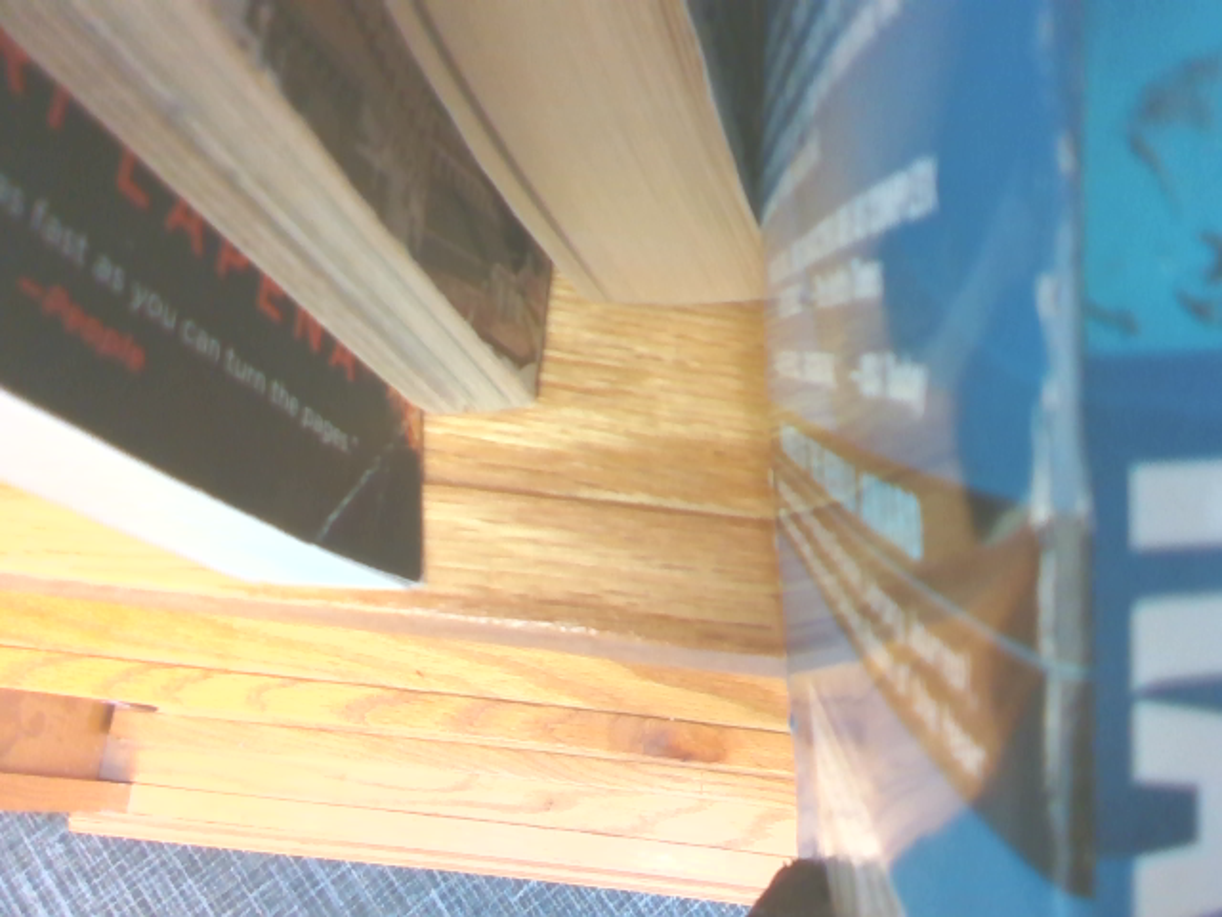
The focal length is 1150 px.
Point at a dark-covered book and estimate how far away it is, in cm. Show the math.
Location: (180, 405)
Opposite edges: (37, 493), (249, 261)
Size in the image = sqrt((249 - 37)^2 + (493 - 261)^2) = 314 px
Physical size: about 3.0 cm
Distance = focal length * physical size / size in the image = 1150 * 3.0 / 314 = 11.0 cm
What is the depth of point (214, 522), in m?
0.12
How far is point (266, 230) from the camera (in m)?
0.11
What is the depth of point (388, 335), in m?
0.14
